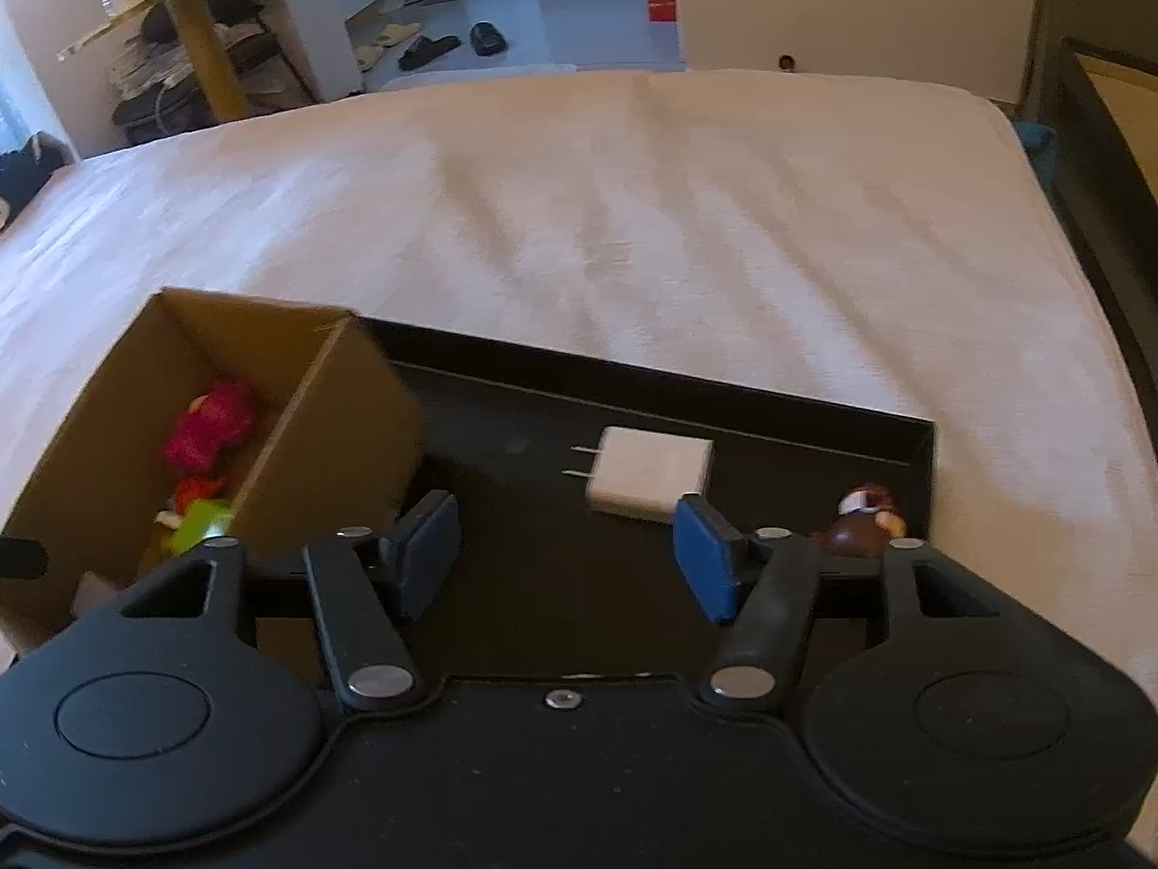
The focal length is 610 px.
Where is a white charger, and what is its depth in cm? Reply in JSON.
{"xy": [639, 476], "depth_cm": 25.1}
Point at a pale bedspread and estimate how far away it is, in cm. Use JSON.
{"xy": [859, 242], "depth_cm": 35.3}
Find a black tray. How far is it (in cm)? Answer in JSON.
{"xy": [506, 413], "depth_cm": 30.9}
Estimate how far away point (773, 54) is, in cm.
129.7
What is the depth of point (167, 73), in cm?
122.8
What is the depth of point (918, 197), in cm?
37.1
